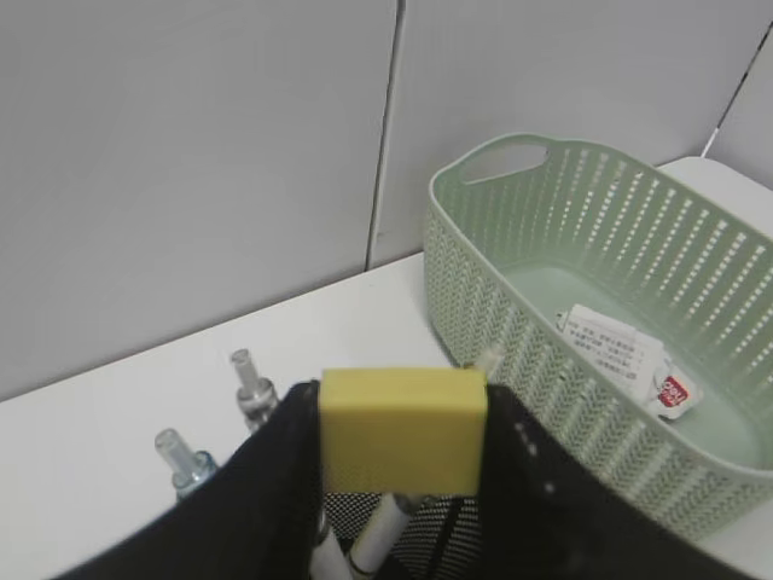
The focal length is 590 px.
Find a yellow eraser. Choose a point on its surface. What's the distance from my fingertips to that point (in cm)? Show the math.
Where the fingertips would meet: at (400, 445), depth ~ 12.0 cm
Yellow eraser: at (402, 433), depth ~ 10.7 cm
Forward = object depth - fingertip depth = 10.7 - 12.0 = -1.3 cm
Right of the fingertips ~ 0.0 cm
Down from the fingertips ~ -0.6 cm
Total distance = sqrt(forward**2 + right**2 + down**2) = sqrt((-1.3)**2 + 0.0**2 + (-0.6)**2) = 1.4 cm
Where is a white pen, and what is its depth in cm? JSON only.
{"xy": [377, 532], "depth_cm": 18.4}
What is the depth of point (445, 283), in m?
0.31
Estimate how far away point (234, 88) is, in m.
0.26
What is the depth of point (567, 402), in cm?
24.5
